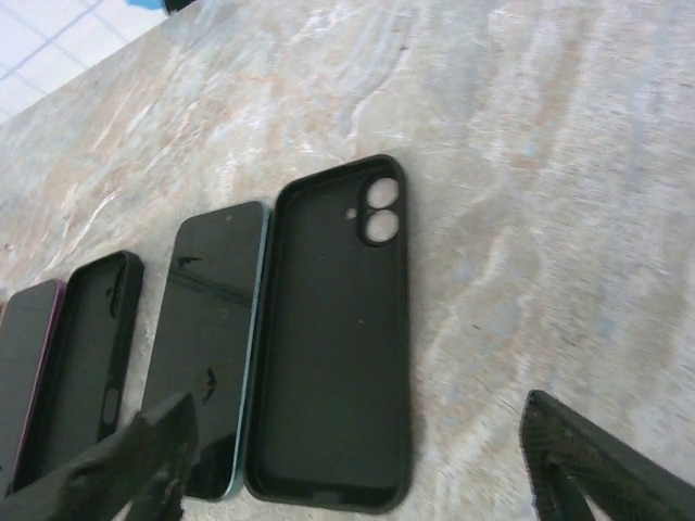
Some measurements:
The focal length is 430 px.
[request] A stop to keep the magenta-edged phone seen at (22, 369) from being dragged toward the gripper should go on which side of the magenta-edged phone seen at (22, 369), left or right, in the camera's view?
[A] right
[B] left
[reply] A
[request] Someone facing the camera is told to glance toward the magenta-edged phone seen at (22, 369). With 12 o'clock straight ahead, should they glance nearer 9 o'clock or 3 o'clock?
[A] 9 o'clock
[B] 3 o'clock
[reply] B
